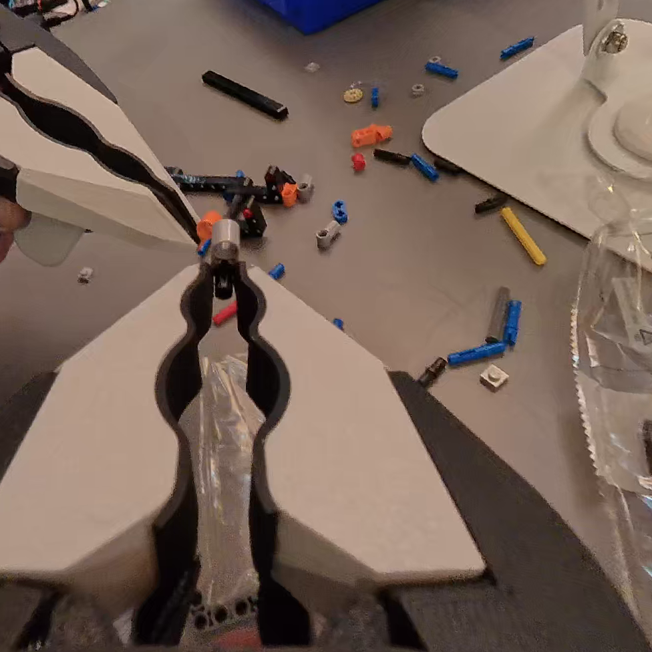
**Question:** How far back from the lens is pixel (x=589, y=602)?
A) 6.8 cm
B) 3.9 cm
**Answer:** A)

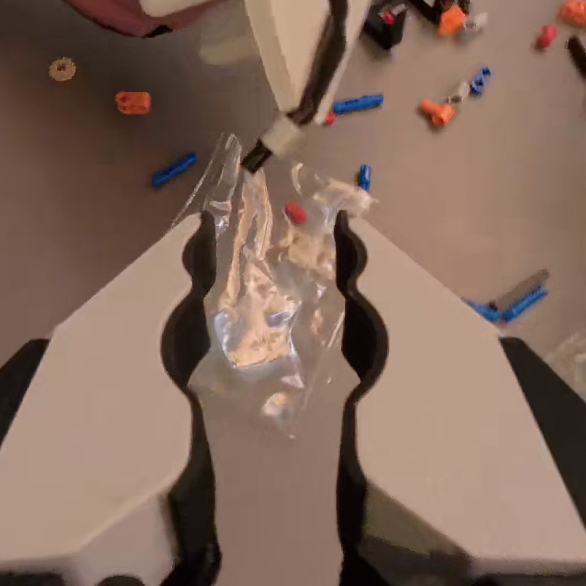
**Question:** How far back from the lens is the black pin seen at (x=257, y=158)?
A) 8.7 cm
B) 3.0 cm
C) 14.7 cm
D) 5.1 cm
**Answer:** C)

